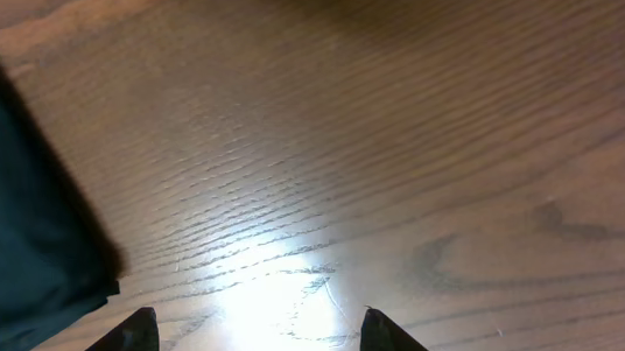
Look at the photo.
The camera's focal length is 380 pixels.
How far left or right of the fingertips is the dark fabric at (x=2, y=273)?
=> Left by 160 mm
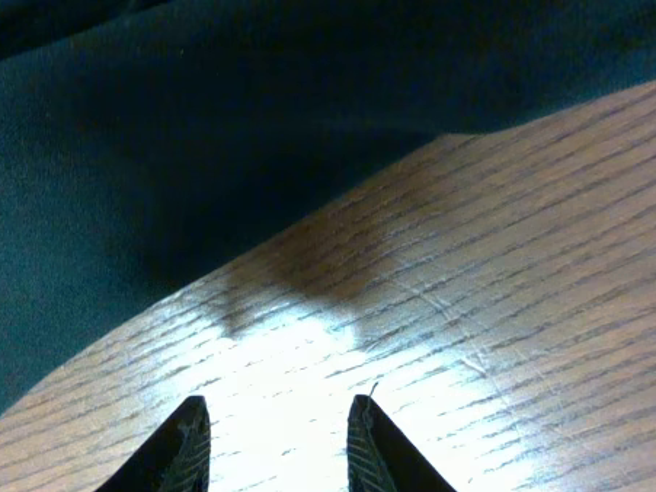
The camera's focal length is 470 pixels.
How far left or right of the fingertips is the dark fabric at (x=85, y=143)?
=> Left by 41 mm
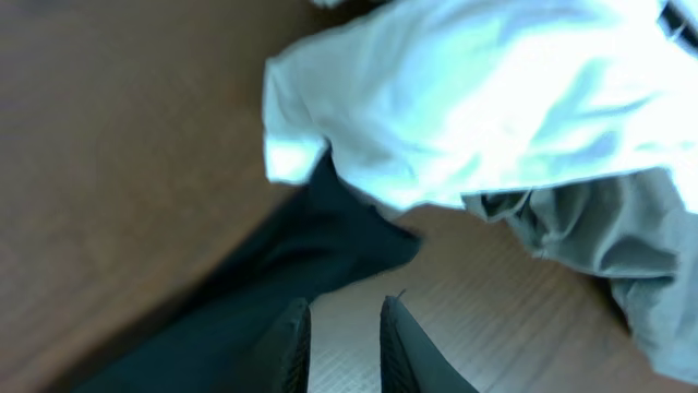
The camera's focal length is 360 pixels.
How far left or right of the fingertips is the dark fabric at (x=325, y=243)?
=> Left by 15 mm
